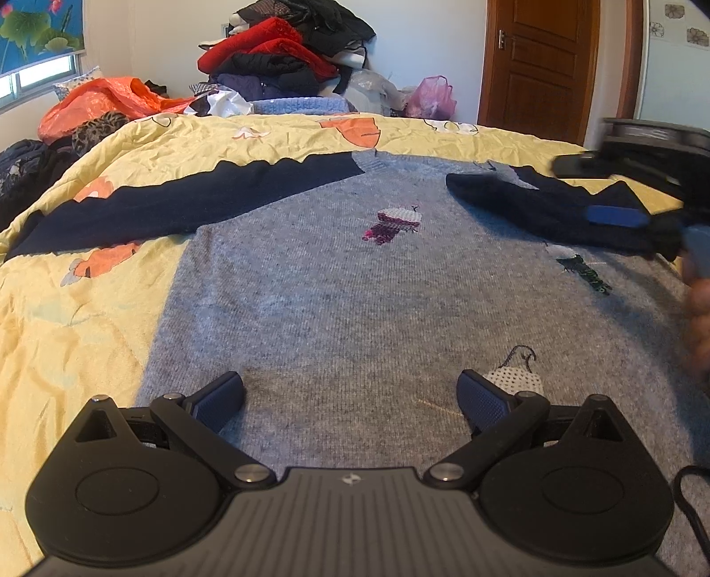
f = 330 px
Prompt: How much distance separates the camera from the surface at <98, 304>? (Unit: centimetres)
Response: 17.9 centimetres

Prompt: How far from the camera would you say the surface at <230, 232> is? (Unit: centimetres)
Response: 23.6 centimetres

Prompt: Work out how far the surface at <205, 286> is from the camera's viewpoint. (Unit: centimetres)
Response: 19.1 centimetres

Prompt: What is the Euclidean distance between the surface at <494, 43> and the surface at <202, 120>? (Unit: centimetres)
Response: 209.6 centimetres

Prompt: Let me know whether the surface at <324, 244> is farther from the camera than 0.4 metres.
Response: no

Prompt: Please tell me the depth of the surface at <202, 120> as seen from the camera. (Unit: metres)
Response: 0.541 metres

